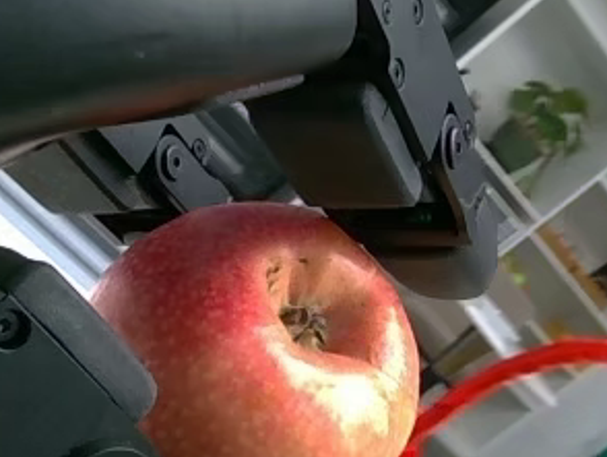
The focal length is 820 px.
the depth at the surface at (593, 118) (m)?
3.873

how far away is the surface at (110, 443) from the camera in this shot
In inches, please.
3.7

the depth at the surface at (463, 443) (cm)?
388.7

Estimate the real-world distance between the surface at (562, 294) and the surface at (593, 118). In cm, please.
88.3

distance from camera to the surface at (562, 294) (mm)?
4069

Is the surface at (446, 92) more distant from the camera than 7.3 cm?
Yes.

